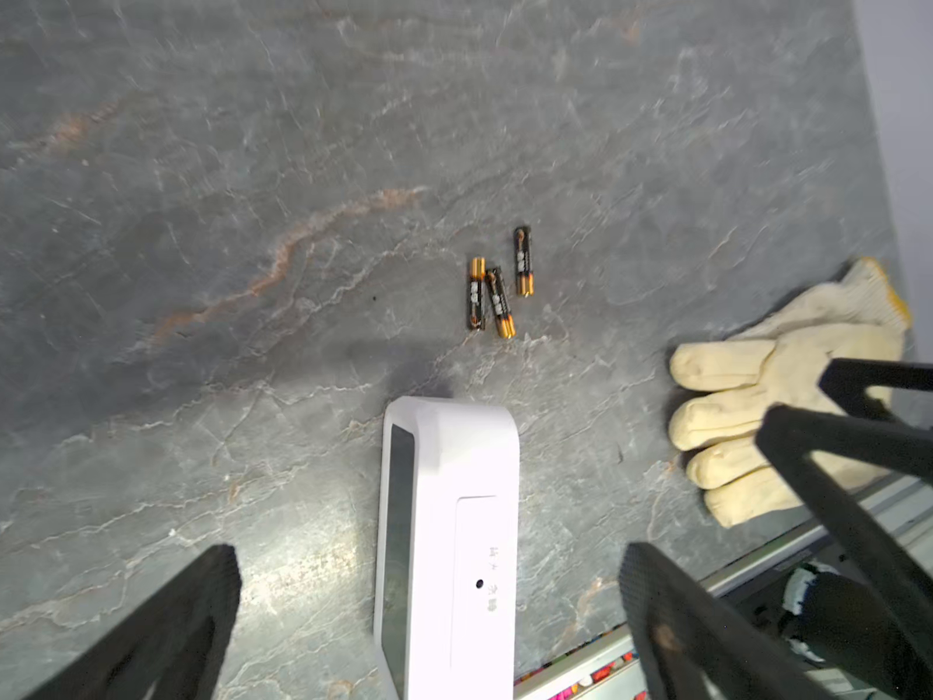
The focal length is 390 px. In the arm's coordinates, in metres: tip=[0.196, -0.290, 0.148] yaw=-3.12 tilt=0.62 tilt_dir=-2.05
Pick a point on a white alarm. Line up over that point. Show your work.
White alarm: pixel (444, 613)
Going straight down, the gripper lands at: (343, 457)
Error right in the picture ≈ 0.031 m
Error up in the picture ≈ -0.049 m
Picture right, in the arm's axes = (cos(yaw), sin(yaw)) = (cos(-3.12), sin(-3.12)) = (-1.000, -0.022)
Picture up, in the arm's axes = (-sin(yaw), cos(yaw)) = (0.022, -1.000)
Move = error right × picture right + error up × picture up = 0.031 × (-1.000, -0.022) + (-0.049) × (0.022, -1.000) = (-0.032, 0.048) m
New position = tip + move = (0.196, -0.290) + (-0.032, 0.048) = (0.164, -0.242) m
Distance to move = √((-0.032)² + 0.048²) = 0.058 m
Already lined up (within 0.02 m)? 0.058 ≥ 0.02, so no
